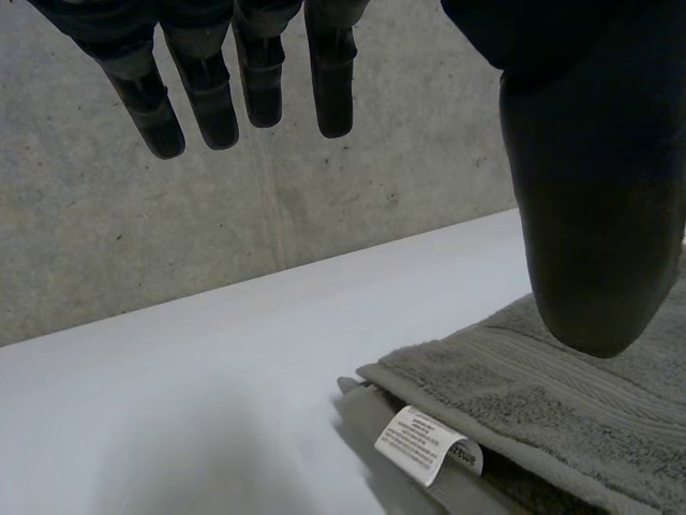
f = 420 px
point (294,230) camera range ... 0.652 m
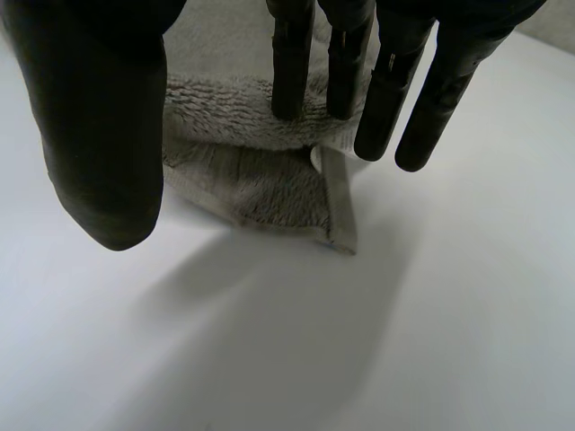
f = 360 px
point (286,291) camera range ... 0.170 m
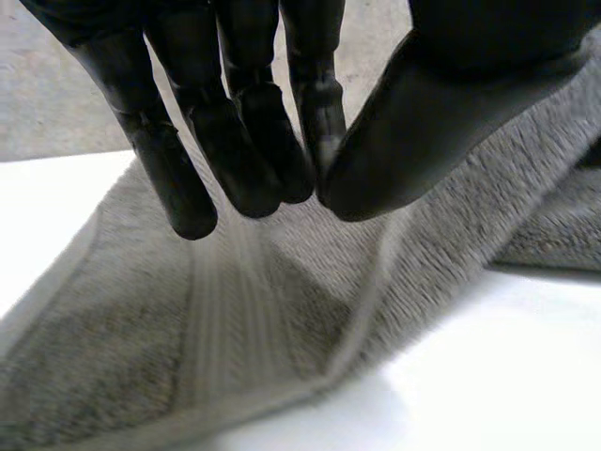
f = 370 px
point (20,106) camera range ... 0.508 m
